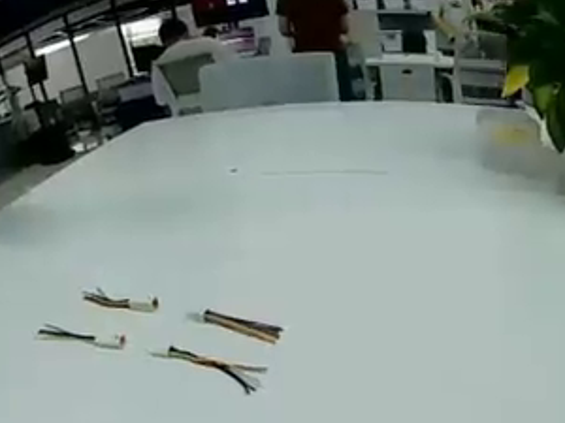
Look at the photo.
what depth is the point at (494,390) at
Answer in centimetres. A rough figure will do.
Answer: 23
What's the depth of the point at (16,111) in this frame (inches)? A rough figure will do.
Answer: 162
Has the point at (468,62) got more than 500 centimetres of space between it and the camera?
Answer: no
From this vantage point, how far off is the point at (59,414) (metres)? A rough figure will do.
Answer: 0.23
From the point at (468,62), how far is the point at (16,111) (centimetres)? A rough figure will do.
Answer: 488
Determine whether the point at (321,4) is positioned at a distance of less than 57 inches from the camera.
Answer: no
